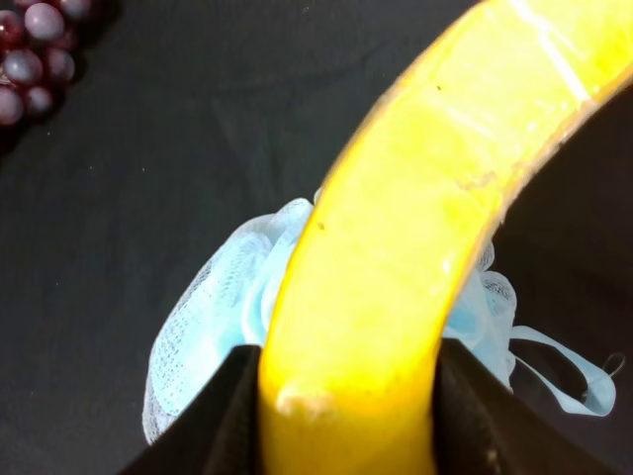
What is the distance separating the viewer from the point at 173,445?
74mm

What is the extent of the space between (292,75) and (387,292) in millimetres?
240

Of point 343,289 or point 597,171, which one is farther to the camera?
point 597,171

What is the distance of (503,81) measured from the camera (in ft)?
0.300

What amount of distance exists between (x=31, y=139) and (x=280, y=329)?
27.1 cm

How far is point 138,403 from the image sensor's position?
292mm

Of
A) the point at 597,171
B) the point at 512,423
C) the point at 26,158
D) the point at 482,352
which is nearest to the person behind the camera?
the point at 512,423

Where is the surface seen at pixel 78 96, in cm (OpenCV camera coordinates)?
(-12.4, -7.2, 31.7)

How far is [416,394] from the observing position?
9.1 centimetres

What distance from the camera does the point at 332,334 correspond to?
8.9 cm

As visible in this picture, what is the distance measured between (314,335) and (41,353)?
253mm

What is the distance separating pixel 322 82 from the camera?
30.8 centimetres

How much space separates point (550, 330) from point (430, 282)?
0.650 ft

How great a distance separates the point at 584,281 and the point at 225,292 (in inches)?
6.51

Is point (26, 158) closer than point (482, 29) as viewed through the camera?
No

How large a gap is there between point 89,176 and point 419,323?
25.8cm

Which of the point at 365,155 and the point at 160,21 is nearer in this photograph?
the point at 365,155

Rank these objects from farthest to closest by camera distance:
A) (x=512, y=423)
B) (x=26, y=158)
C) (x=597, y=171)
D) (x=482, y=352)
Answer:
(x=26, y=158)
(x=597, y=171)
(x=482, y=352)
(x=512, y=423)

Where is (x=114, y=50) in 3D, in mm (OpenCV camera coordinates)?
(-107, -97, 322)

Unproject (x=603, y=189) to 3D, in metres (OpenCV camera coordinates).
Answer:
(0.132, -0.020, 0.278)

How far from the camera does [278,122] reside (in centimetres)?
30.5

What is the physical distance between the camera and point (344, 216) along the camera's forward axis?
0.091m

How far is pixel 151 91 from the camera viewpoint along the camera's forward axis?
0.315 m
